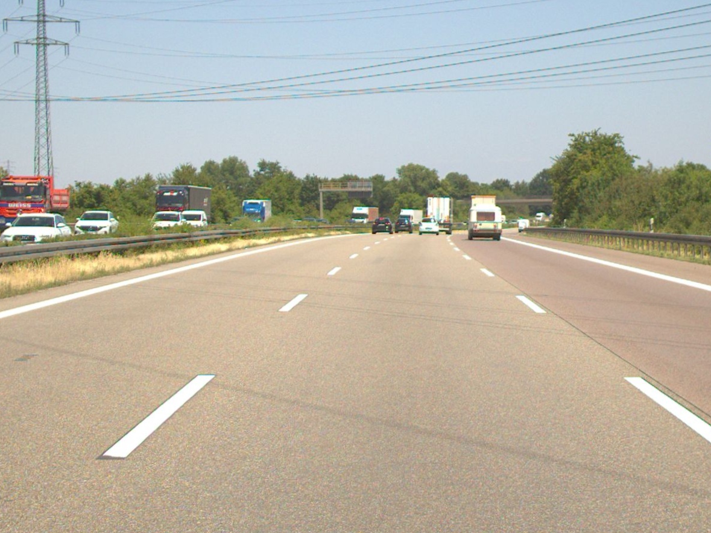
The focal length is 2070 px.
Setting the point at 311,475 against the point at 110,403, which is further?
the point at 110,403

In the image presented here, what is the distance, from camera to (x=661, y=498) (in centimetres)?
1109

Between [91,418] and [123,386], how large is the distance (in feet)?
9.00

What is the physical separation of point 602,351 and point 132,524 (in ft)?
42.6

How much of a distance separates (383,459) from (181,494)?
198 cm

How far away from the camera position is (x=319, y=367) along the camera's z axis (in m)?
19.8

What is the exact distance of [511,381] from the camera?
18.4 m

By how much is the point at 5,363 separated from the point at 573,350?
6215 millimetres

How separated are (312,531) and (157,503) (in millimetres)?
1167

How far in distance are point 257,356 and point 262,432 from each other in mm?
7317

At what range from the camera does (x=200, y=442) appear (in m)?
13.6

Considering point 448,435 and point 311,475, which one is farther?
point 448,435

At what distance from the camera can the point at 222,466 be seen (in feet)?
40.8

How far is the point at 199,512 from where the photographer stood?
34.3ft

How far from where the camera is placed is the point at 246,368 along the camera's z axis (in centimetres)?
1960

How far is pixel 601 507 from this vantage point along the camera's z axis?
10.7 metres

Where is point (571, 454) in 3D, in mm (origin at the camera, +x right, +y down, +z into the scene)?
(1362, 1174, 13005)

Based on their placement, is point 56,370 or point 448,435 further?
point 56,370

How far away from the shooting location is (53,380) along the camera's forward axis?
18.5 metres

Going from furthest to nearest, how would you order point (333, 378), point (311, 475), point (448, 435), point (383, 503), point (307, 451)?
point (333, 378)
point (448, 435)
point (307, 451)
point (311, 475)
point (383, 503)

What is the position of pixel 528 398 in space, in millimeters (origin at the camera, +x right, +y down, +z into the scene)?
(1421, 1076, 16932)

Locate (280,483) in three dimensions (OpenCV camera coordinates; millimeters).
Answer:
(-424, 1213, 11662)

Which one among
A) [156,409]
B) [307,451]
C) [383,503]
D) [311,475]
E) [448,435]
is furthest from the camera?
[156,409]
